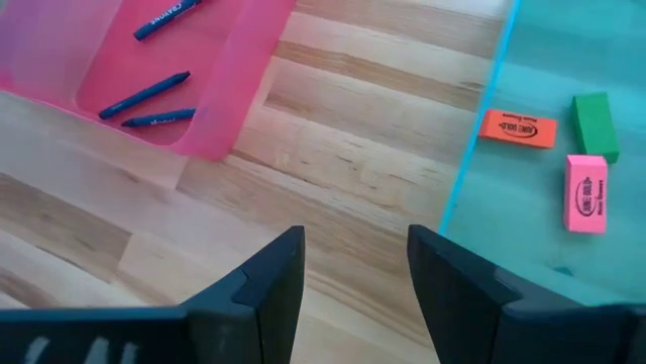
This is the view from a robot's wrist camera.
(1) Tell me how far it is between the pink bin at (77,64) and the pink eraser at (586,173). Measure in cm.
Solution: 41.8
(2) How long is the pink eraser in reality, in cm?
Solution: 4.9
(3) Identify whichever of the blue crayon at (176,79) and the pink eraser lies farther from the camera.
Solution: blue crayon
